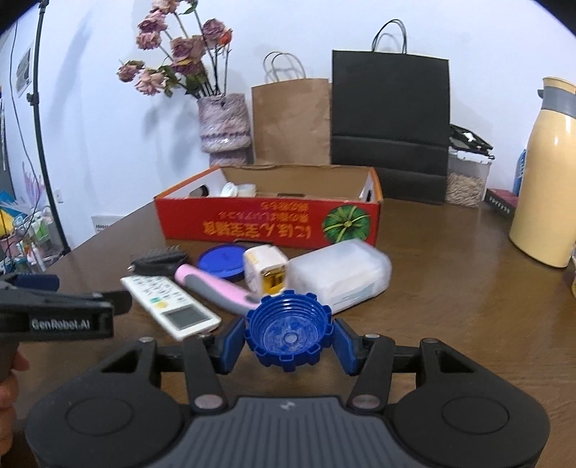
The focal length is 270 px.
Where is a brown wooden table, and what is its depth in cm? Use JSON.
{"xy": [450, 288], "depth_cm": 26.5}
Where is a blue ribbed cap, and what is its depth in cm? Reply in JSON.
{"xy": [288, 331], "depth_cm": 14.2}
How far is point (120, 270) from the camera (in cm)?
32.5
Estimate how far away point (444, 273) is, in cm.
29.2
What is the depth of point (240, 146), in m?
0.608
